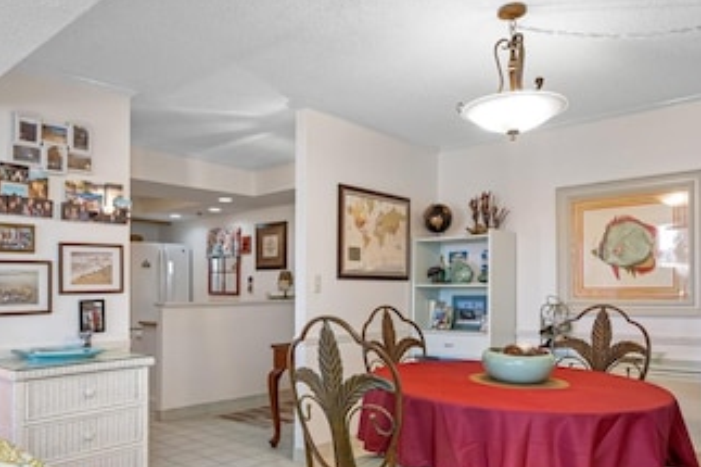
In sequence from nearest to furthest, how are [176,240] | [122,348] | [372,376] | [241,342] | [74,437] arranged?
[372,376], [74,437], [122,348], [241,342], [176,240]

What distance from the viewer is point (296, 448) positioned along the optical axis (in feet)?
12.0

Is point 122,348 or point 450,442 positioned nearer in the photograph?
point 450,442

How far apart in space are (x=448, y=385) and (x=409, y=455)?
340 mm

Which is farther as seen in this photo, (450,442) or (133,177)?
(133,177)

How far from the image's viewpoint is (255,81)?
3.32m

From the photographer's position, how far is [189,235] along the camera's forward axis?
25.3 ft

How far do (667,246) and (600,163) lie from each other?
2.41 ft

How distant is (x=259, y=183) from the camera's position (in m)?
5.64

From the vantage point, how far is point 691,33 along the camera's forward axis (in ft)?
9.20

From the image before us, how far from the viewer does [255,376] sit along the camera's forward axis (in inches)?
212

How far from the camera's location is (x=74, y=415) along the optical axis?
2.71m

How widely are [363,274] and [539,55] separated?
6.03ft

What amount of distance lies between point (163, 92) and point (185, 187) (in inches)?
70.1

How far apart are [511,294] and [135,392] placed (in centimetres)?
279

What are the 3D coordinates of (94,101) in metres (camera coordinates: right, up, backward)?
(-1.50, 0.75, -3.31)

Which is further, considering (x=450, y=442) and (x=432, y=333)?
(x=432, y=333)

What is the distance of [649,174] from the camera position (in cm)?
383

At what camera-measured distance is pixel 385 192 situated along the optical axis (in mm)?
4355

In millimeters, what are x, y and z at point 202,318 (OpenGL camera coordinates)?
(-1373, -805, -5044)

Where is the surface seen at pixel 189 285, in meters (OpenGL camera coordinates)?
(-2.18, -0.74, -7.41)

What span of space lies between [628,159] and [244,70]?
2645mm

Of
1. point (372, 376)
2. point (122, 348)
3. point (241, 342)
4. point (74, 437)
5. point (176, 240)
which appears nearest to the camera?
point (372, 376)
